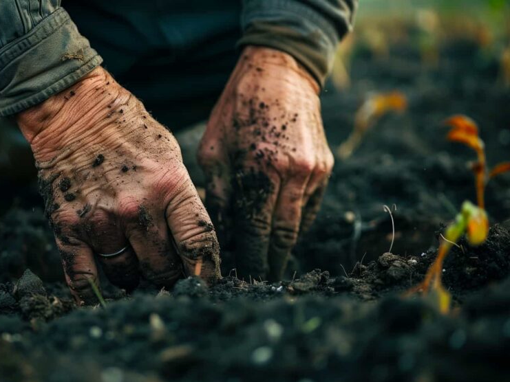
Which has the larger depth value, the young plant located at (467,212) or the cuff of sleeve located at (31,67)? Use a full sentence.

Between the cuff of sleeve located at (31,67) and the young plant located at (467,212), the one that lies farther from the camera is the cuff of sleeve.

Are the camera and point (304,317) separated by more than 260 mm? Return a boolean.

true

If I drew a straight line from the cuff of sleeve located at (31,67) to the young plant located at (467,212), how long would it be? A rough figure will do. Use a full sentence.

The direct distance between the cuff of sleeve located at (31,67) and the young plant located at (467,212) works out to 311 mm.

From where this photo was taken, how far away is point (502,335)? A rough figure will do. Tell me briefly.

The camera sees point (502,335) at a depth of 410 mm.

